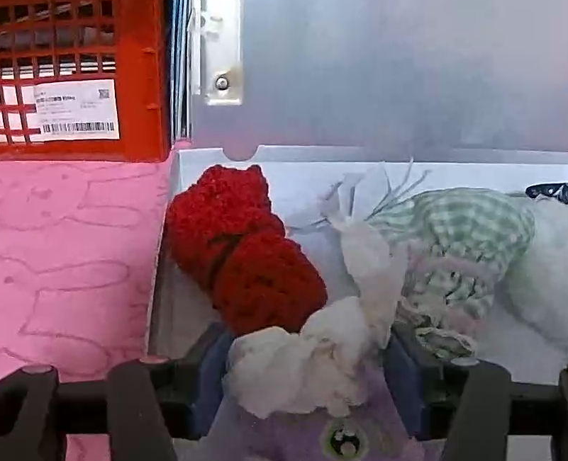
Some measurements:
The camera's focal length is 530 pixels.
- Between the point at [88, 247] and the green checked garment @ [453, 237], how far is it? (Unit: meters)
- The segment joining the green checked garment @ [453, 237] and the point at [88, 247] has a length of 0.183 m.
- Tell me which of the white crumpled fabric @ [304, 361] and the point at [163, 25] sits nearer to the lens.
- Comparing the white crumpled fabric @ [304, 361] and the point at [163, 25], the smaller distance from the camera belongs to the white crumpled fabric @ [304, 361].
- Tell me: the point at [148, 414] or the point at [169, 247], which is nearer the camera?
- The nearer to the camera, of the point at [148, 414] and the point at [169, 247], is the point at [148, 414].
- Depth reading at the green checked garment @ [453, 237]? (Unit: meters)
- As far as I can tell, the green checked garment @ [453, 237] is 0.221 m from the camera.
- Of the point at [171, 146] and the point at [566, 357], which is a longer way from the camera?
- As for the point at [171, 146] and the point at [566, 357], the farther away is the point at [171, 146].
